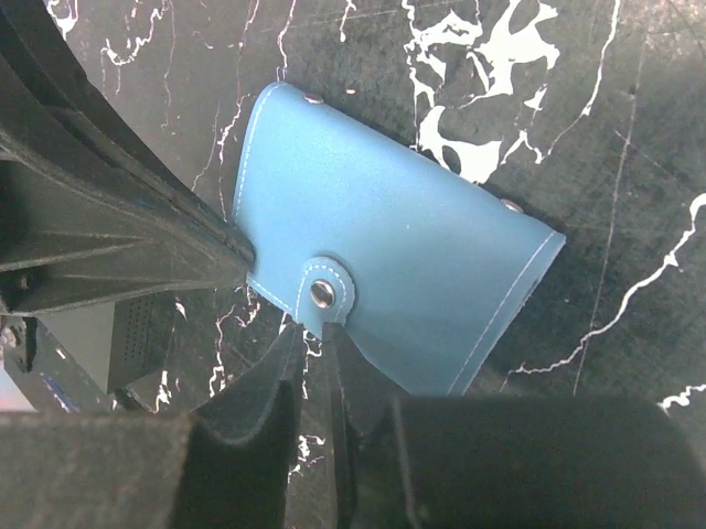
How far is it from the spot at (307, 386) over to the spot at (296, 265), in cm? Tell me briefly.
From the spot at (307, 386) to the spot at (296, 265) it is 7.7 cm.

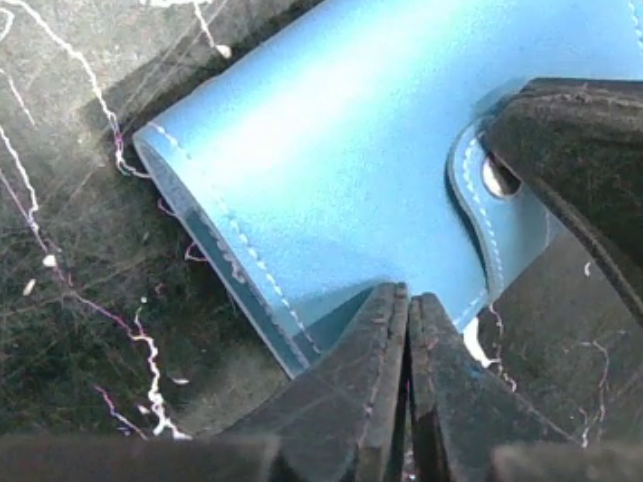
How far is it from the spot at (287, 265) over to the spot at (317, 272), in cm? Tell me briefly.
From the spot at (287, 265) to the spot at (317, 272) it is 0.6 cm.

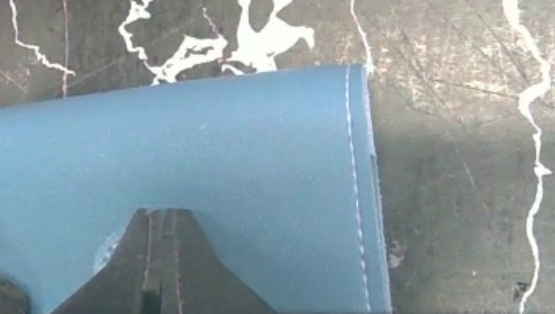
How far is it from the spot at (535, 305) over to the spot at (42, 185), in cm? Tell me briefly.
From the spot at (535, 305) to the spot at (42, 185) it is 11.8 cm.

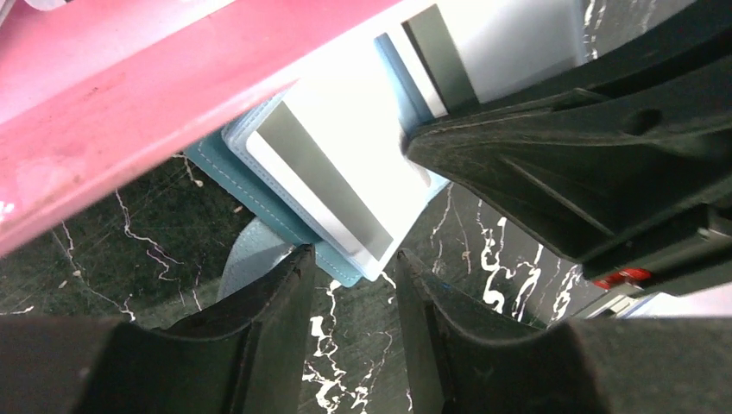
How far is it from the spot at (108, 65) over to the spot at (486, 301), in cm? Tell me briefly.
From the spot at (108, 65) to the spot at (486, 301) it is 26.1 cm.

